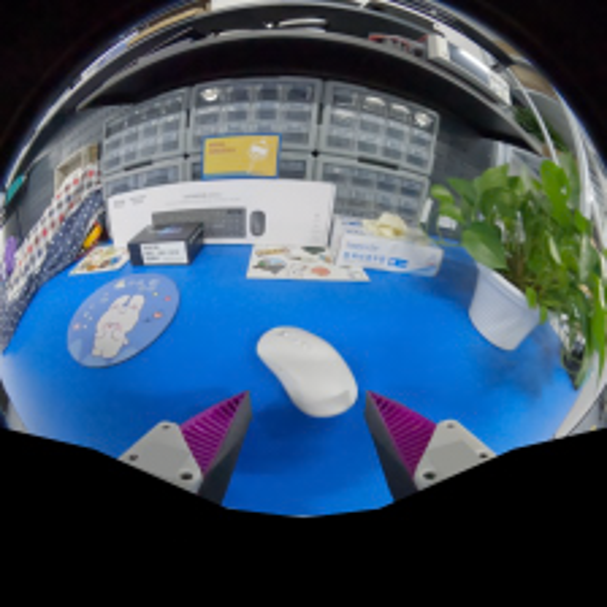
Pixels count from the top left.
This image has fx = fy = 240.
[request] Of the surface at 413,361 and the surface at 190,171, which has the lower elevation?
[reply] The surface at 413,361.
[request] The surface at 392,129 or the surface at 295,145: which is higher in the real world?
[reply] The surface at 392,129.
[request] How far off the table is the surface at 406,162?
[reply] 217mm.
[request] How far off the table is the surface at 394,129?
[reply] 292mm.
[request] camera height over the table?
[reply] 200mm.
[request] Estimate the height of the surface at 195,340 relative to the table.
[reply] 0mm.
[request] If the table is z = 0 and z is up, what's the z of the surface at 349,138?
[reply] 242mm.
